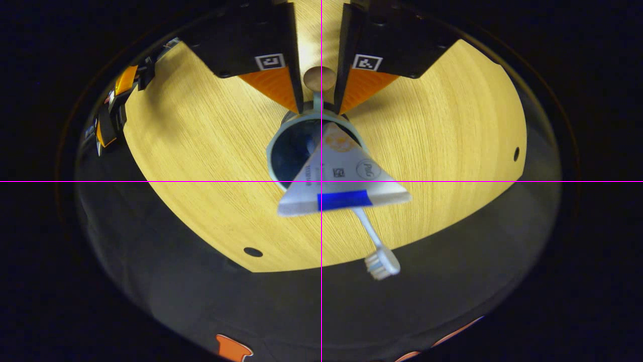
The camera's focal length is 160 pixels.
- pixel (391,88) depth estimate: 199 millimetres
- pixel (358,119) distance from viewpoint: 226 millimetres
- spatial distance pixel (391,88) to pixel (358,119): 82 millimetres
